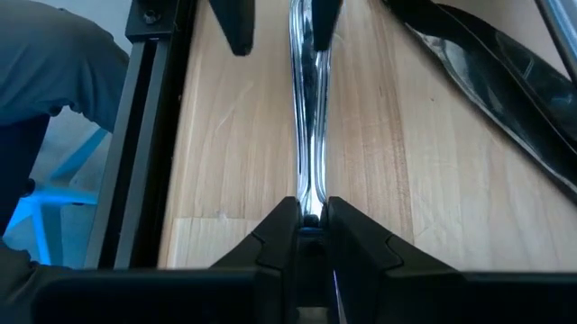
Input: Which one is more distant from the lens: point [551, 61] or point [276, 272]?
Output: Point [551, 61].
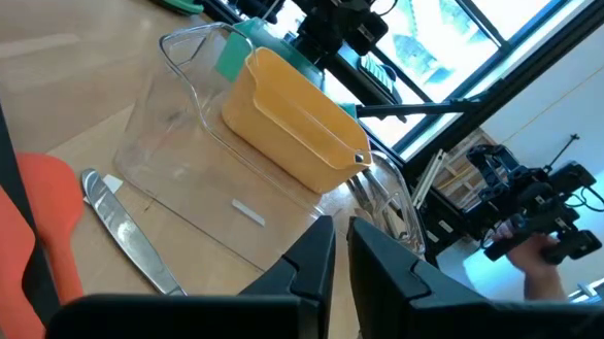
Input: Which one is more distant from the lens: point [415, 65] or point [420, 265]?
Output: Point [415, 65].
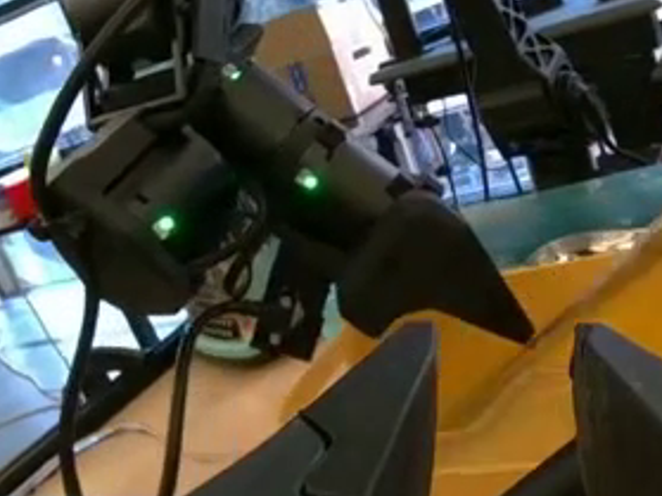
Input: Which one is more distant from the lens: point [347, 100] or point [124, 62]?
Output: Point [347, 100].
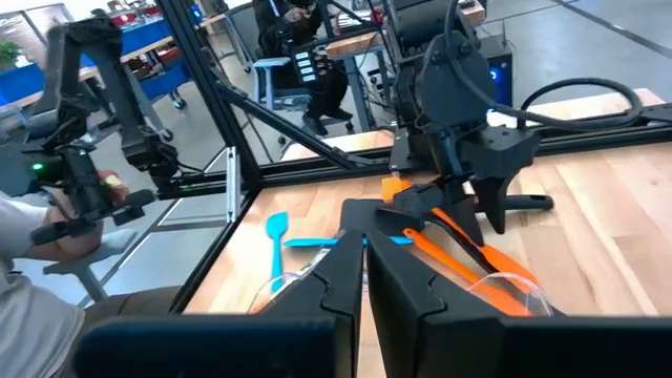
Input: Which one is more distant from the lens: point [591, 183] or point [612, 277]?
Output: Point [591, 183].
